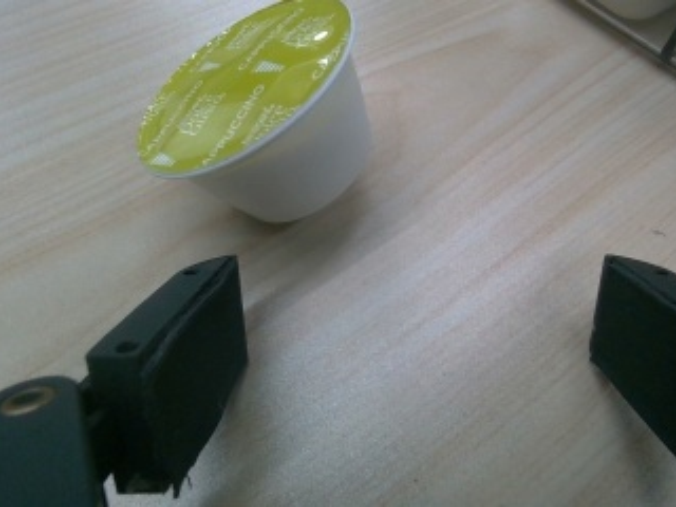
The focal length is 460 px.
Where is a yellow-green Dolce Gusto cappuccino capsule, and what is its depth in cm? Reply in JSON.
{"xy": [254, 127], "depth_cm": 8.4}
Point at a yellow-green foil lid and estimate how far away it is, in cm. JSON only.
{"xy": [248, 81], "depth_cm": 9.2}
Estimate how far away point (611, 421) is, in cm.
9.6
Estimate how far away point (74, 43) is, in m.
0.153
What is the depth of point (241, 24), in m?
0.106
